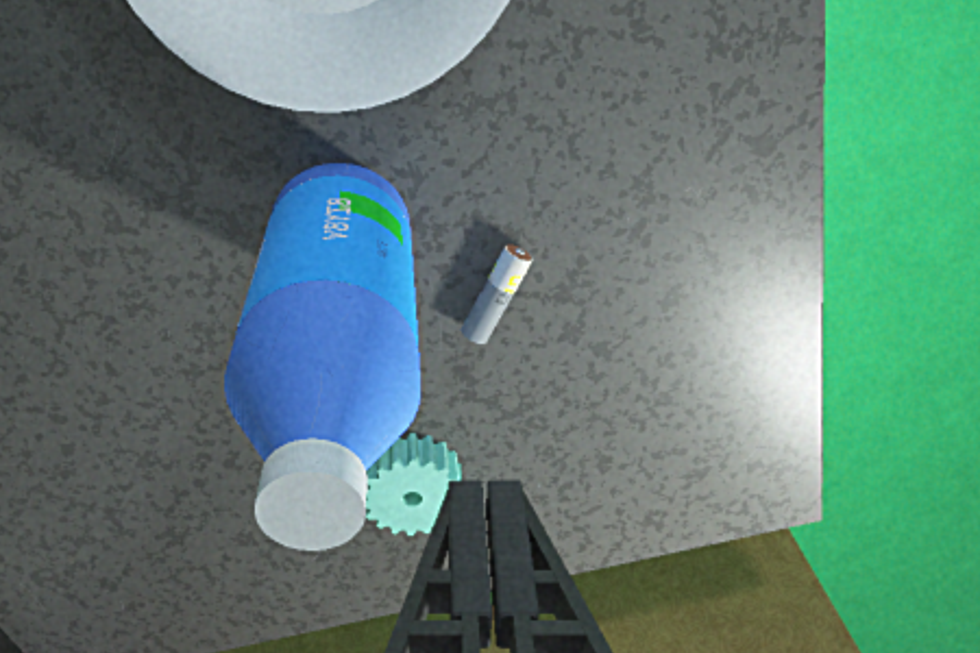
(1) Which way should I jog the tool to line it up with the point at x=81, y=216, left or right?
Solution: left
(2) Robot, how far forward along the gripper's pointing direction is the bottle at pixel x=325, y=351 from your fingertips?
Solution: 8 centimeters
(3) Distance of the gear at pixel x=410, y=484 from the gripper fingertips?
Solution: 28 centimeters
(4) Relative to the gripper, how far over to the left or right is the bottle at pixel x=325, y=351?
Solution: left 4 centimeters
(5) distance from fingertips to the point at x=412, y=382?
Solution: 10 centimeters
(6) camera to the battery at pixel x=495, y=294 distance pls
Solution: 37 centimeters
